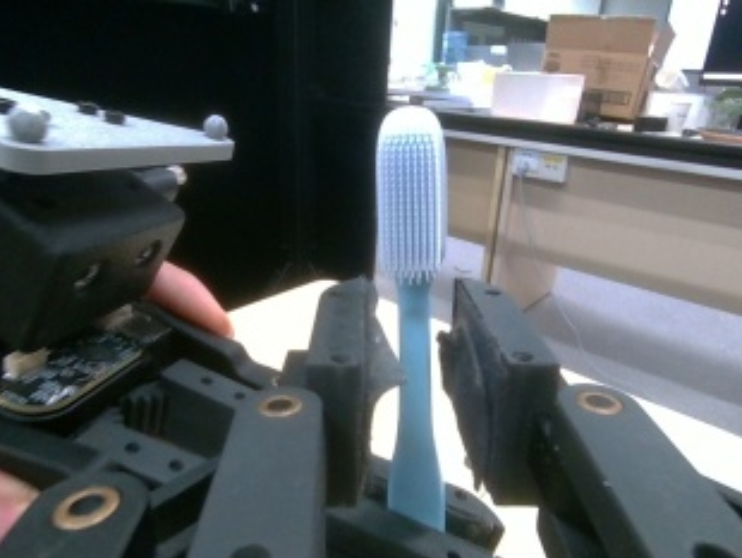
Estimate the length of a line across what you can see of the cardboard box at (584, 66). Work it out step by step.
Real size ~ 34.6 cm
Opposite edges: (544, 65), (656, 69)
Size in pixels = sqrt((656 - 544)**2 + (69 - 65)**2) = 112 px
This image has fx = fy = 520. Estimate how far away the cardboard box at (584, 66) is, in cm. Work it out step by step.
Depth = focal length * real size / size in pixels = 520 * 34.6 / 112 = 160.6 cm
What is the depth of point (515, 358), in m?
0.07
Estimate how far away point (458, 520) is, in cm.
11.2
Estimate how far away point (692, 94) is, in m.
1.53
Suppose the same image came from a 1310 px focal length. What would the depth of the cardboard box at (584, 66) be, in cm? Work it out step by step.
Depth = focal length * real size / size in pixels = 1310 * 34.6 / 112 = 404.7 cm
